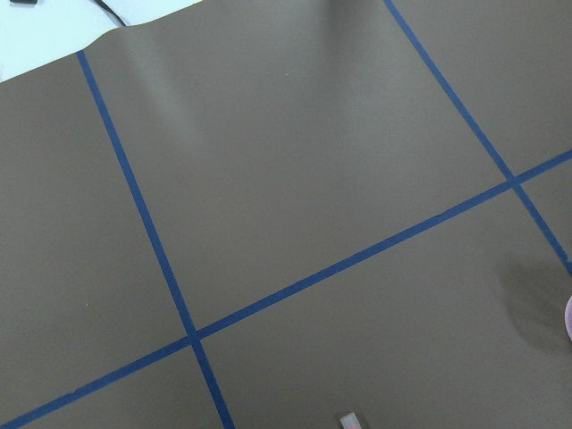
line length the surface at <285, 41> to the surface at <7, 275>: 17 in
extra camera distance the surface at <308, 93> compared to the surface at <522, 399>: 4 in
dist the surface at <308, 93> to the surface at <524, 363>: 15 in
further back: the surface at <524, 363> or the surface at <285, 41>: the surface at <285, 41>
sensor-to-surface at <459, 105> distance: 20 in
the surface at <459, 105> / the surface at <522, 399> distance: 13 in
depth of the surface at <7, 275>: 18 in
